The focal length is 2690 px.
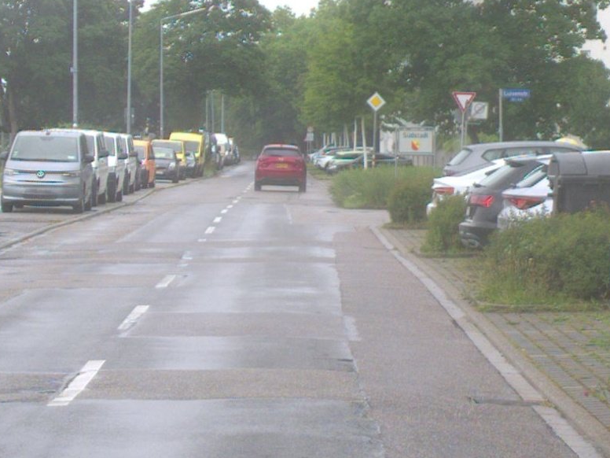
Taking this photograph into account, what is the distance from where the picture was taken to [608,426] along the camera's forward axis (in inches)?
657

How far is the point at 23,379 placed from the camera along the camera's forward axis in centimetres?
1882

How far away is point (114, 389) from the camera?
1794 centimetres

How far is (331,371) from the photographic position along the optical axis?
19.7 meters

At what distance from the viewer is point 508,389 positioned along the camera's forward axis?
19.5 m

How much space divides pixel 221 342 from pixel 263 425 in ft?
21.0

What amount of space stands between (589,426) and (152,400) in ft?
9.05

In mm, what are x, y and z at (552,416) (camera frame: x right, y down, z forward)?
(1617, 1218, 17648)

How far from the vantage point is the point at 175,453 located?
14152mm

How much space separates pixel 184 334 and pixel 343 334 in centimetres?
142

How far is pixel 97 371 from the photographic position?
63.8ft

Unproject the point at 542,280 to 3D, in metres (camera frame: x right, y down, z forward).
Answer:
(2.30, 0.49, 26.12)

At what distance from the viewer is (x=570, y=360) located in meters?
21.5

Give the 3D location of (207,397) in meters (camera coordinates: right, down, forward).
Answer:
(-0.63, 1.07, 17.24)

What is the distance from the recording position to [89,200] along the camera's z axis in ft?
204
